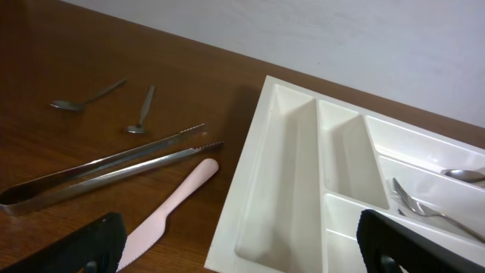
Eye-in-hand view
**Where should a highlight box go to cover the pink knife near 145,235, right or left?**
left

**In the camera image, is it false that the fork near 418,208 isn't on the spoon near 61,105's right?**
yes

**If the fork near 418,208 rolls and bumps the pink knife near 145,235, does the pink knife near 145,235 get pushed right or left as the camera sees it?**
left

**Would it be incorrect to say the pink knife near 145,235 sits farther from the lens than the fork near 418,208?**
yes

**Which of the fork near 418,208 or the pink knife near 145,235 would a ball rolled straight from the camera at constant speed hit first, if aimed at each in turn?**
the pink knife

